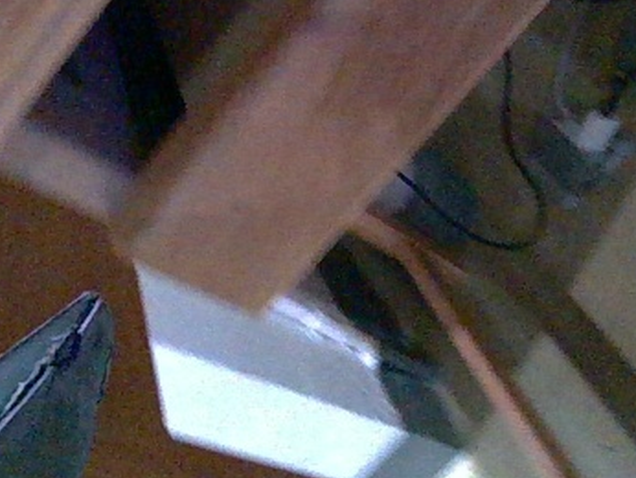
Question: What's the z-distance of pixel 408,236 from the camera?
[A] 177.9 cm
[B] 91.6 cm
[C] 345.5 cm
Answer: B

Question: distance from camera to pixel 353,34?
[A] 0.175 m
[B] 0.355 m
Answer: A

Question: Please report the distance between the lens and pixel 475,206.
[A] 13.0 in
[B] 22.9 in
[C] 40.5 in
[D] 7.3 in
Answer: C

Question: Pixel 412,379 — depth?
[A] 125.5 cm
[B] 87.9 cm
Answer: B

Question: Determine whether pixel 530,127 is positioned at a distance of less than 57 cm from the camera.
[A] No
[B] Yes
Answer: A

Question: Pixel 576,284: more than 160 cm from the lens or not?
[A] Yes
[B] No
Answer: B

